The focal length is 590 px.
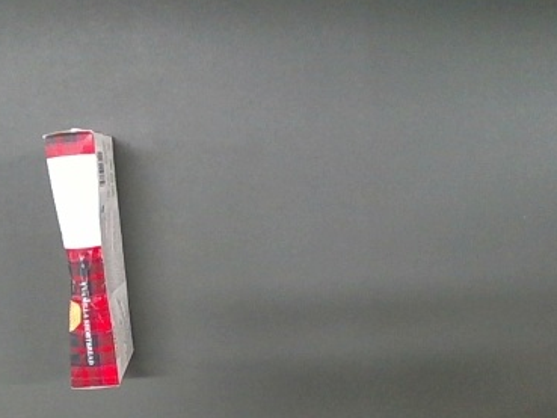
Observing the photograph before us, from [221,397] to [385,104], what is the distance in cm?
30.7

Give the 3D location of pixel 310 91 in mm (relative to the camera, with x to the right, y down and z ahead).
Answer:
(26, -101, 525)

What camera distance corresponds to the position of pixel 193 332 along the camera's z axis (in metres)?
0.534

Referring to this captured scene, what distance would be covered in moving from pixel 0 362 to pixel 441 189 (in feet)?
1.432

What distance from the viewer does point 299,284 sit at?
54.3cm

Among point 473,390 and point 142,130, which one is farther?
point 473,390

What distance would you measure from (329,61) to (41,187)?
27.9cm

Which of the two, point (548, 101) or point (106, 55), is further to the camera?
point (548, 101)

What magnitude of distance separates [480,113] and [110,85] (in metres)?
0.323

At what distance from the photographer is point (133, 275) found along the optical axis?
522 millimetres

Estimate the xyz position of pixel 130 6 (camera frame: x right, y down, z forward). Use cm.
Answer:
(-12.6, -17.1, 50.0)

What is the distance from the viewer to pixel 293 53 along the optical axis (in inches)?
20.50

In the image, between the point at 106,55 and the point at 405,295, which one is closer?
the point at 106,55

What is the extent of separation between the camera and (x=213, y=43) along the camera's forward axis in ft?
1.678

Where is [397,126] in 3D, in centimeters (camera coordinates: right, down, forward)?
(10.2, -7.2, 53.8)

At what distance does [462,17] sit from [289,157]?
18.7 cm

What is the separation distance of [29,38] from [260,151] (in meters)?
0.221

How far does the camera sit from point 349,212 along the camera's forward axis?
54.1 cm

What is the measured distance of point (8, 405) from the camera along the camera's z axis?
51.8 centimetres

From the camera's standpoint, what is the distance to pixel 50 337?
0.519 meters

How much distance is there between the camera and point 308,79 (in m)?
0.524
